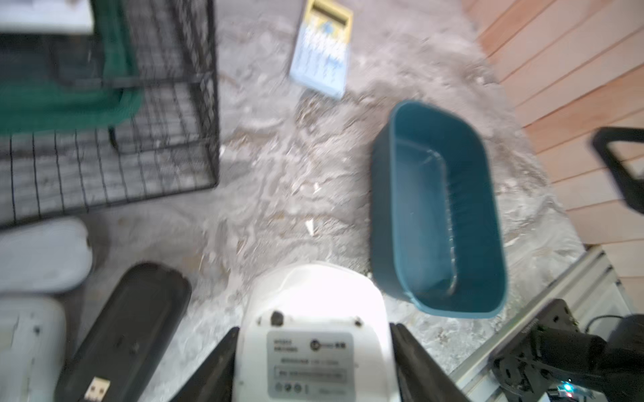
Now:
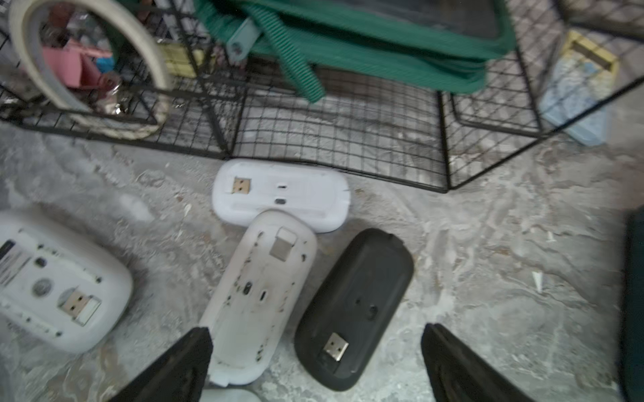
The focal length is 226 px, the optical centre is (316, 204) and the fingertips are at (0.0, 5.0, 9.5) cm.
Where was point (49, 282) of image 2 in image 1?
out of view
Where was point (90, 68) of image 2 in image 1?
out of view
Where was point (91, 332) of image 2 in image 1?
out of view
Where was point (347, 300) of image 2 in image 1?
[104, 347]
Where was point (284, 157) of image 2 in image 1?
[13, 219]
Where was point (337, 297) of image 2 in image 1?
[92, 349]
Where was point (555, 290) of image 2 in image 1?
[324, 227]
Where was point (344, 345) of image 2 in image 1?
[106, 385]
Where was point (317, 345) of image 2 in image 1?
[75, 396]
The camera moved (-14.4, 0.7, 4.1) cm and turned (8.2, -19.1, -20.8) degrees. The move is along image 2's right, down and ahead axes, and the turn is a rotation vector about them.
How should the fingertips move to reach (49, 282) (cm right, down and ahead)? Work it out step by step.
Match in image 1: out of view, so can't triangulate
Estimated depth ≈ 14.1 cm
Right of the camera ≈ -16.8 cm
Down from the camera ≈ 4.6 cm
From the fingertips = (right, down, depth) - fingertips = (-16.8, 4.6, 14.1) - (0.0, 5.0, 9.5) = (-16.8, -0.4, 4.6) cm
Between the fingers? no
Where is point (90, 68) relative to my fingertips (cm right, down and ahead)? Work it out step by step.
Match in image 1: out of view, so can't triangulate
Estimated depth ≈ 18.3 cm
Right of the camera ≈ -18.4 cm
Down from the camera ≈ -10.5 cm
From the fingertips = (right, down, depth) - fingertips = (-18.4, -10.5, 18.3) - (0.0, 5.0, 9.5) = (-18.4, -15.5, 8.8) cm
Between the fingers? no
